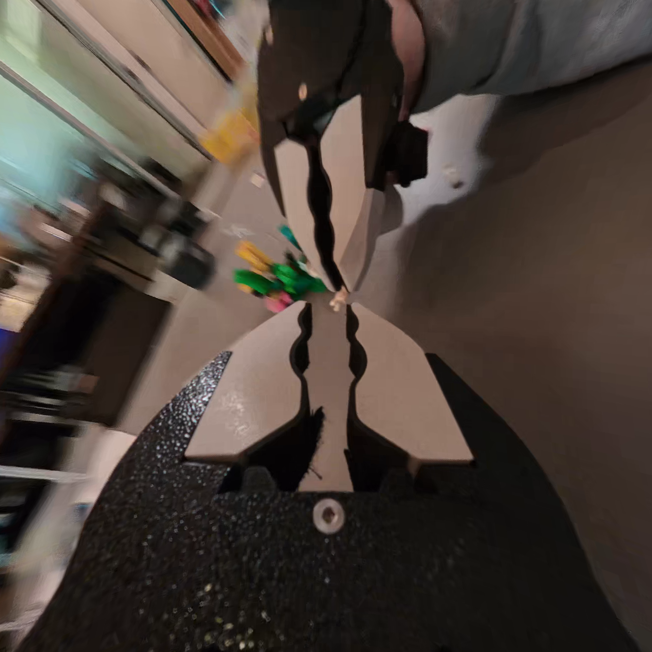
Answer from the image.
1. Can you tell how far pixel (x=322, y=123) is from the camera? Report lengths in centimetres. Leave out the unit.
16.1
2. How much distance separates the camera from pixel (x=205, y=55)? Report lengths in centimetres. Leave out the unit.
405.2
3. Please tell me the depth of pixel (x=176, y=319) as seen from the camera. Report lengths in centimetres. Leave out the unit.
46.3
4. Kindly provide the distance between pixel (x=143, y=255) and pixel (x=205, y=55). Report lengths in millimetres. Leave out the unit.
3104
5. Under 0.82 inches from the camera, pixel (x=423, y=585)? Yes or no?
No.
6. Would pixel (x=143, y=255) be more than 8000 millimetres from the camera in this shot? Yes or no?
No.
